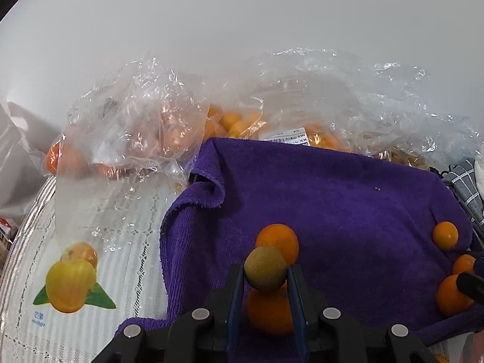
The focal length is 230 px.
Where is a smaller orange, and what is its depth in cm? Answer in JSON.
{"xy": [445, 234], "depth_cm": 19.6}
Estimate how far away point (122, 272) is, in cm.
14.6
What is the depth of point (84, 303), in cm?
12.0
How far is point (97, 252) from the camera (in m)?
0.151
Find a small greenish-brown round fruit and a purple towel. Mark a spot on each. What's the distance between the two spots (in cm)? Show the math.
Small greenish-brown round fruit: pixel (265, 265), depth ≈ 11.4 cm
Purple towel: pixel (363, 217), depth ≈ 22.3 cm
Difference in the image plane ≈ 10.6 cm
Depth difference = 22.3 - 11.4 = 10.9 cm
Straight-line distance = √(difference in the image plane² + depth difference²) = √(10.6² + 10.9²) = 15.2 cm
